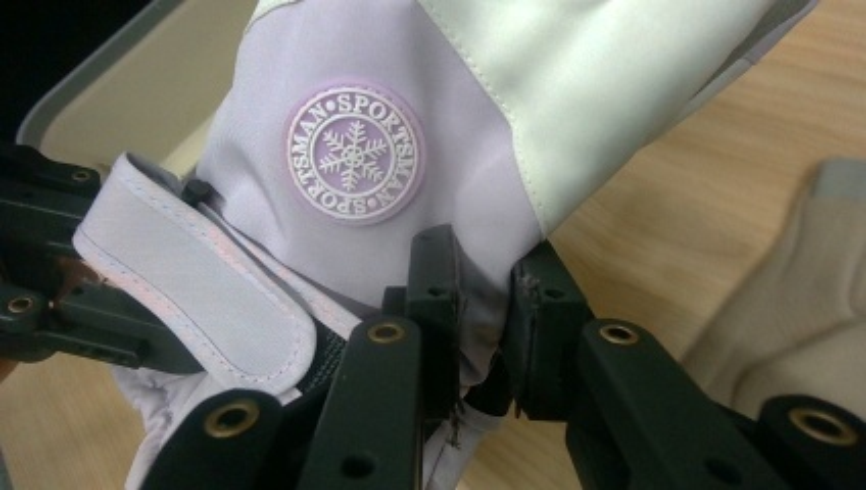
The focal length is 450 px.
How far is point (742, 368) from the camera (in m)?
0.182
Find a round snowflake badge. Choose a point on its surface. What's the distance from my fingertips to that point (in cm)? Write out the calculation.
Where the fingertips would meet: at (467, 270), depth ≈ 11.2 cm
Round snowflake badge: at (352, 148), depth ≈ 9.0 cm
Forward = object depth - fingertip depth = 9.0 - 11.2 = -2.2 cm
Right of the fingertips ≈ -2.5 cm
Down from the fingertips ≈ -2.6 cm
Total distance = sqrt(forward^2 + right^2 + down^2) = sqrt((-2.2)^2 + (-2.5)^2 + (-2.6)^2) = 4.2 cm
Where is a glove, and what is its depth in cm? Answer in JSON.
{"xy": [419, 115], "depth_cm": 8.9}
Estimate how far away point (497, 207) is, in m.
0.091
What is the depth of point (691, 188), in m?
0.227
